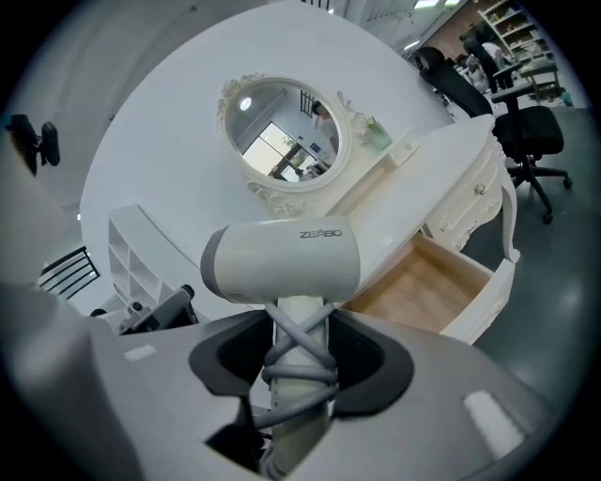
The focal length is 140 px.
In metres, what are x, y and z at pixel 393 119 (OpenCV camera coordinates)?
(0.436, -0.557, 0.472)

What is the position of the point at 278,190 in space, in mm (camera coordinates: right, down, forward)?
(-96, -213, 597)

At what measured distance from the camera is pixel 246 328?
71mm

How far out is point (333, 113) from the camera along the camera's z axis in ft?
1.622

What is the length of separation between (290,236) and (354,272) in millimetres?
51

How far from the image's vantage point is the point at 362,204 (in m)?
0.528

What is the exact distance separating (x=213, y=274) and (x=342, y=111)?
73.0cm

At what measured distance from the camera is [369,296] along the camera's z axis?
1.219 ft

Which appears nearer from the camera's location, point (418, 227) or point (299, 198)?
point (418, 227)

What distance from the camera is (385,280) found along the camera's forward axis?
1.190 ft

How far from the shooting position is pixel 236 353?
61 mm

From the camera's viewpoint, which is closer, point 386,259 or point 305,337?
point 305,337

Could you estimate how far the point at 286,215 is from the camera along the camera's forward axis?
0.642m

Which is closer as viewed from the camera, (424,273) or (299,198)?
(424,273)

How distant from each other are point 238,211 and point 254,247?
670 mm

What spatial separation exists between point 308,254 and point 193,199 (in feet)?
2.818

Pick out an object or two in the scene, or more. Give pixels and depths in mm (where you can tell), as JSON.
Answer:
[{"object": "grey cord", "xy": [298, 371]}, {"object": "dryer", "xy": [282, 263], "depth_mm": 94}]

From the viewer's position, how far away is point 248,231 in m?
0.105
